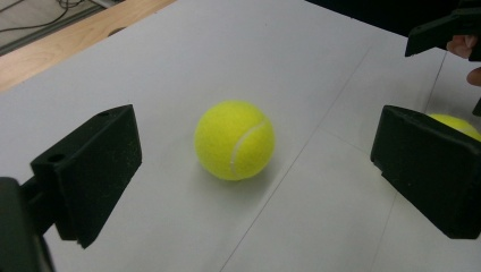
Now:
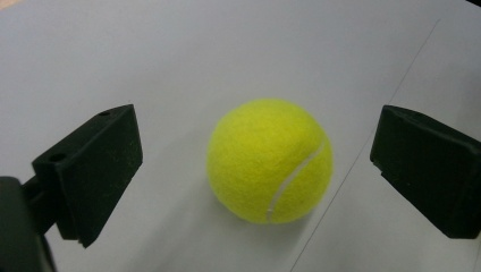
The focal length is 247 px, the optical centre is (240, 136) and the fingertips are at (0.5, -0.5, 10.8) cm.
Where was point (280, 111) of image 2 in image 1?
[235, 104]
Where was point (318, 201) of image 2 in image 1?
[265, 159]
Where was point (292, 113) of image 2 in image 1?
[242, 105]
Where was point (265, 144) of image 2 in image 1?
[225, 121]
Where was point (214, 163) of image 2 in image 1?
[198, 139]
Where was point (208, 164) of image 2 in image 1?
[195, 143]
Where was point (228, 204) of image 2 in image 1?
[207, 165]
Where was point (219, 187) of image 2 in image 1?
[201, 154]
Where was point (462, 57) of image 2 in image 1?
[388, 71]
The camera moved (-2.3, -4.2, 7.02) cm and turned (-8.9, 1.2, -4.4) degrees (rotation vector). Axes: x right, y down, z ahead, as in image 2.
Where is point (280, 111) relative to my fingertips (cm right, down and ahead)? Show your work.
Same point in image 1: (235, 104)
Lens distortion: small
Corrected for the turn = (235, 104) rotated by (8.9, -1.2, 4.4) degrees = (234, 63)
Parallax in y = 63 − 111 = -48 px
Pixels from centre = 63 − 136 = -73 px
Depth = (focal length × move down − pixels from centre × move ahead) / parallax = (247 × (-4.2) − (-73) × 7.02) / (-48) = (-1037.4 − (-512.46)) / (-48) = -524.94 / (-48) = 10.9 cm
Right of the camera = (x − centre x) × depth / focal length = (280 − 240) × 10.9 / 247 = 1.8 cm
Down from the camera = (y − centre y) × depth / focal length = (111 − 136) × 10.9 / 247 = -1.1 cm
Offset = (right, down, depth) − fingertips = (1.8, -1.1, 10.9) − (0.5, -0.5, 10.8) = (1.3, -0.6, 0.1) cm
Would the fingertips close on that exact spot? yes
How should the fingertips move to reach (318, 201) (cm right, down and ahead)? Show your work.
Same point in image 1: (265, 159)
Lens distortion: small
Corrected for the turn = (265, 159) rotated by (8.9, -1.2, 4.4) degrees = (259, 122)
Parallax in y = 122 − 201 = -79 px
Pixels from centre = 122 − 136 = -14 px
Depth = (focal length × move down − pixels from centre × move ahead) / parallax = (247 × (-4.2) − (-14) × 7.02) / (-79) = (-1037.4 − (-98.28)) / (-79) = -939.12 / (-79) = 11.9 cm
Right of the camera = (x − centre x) × depth / focal length = (318 − 240) × 11.9 / 247 = 3.8 cm
Down from the camera = (y − centre y) × depth / focal length = (201 − 136) × 11.9 / 247 = 3.1 cm
Offset = (right, down, depth) − fingertips = (3.8, 3.1, 11.9) − (0.5, -0.5, 10.8) = (3.3, 3.6, 1.1) cm
Would the fingertips close on that exact spot? no
